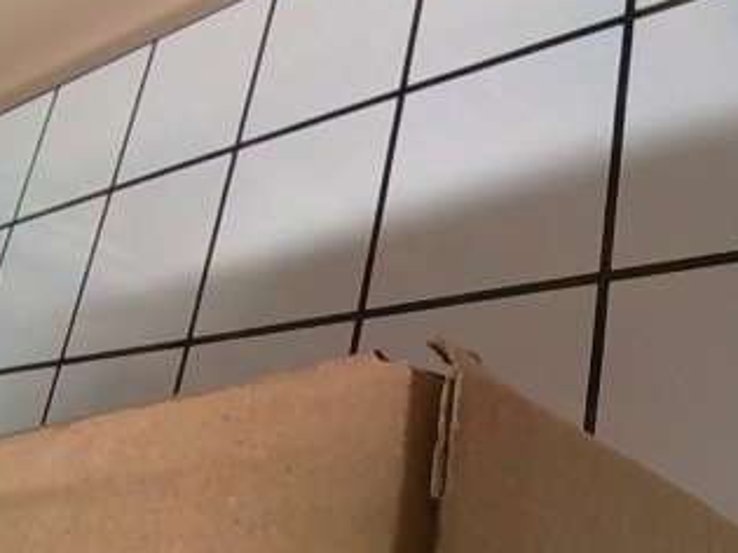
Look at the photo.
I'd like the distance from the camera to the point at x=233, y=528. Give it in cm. 11 centimetres
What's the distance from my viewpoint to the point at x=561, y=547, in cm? 11 centimetres
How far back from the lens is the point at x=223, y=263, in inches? 16 inches
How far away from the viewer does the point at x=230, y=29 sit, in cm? 50 centimetres
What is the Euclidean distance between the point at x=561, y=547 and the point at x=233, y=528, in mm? 40 millimetres
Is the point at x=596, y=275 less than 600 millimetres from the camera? yes
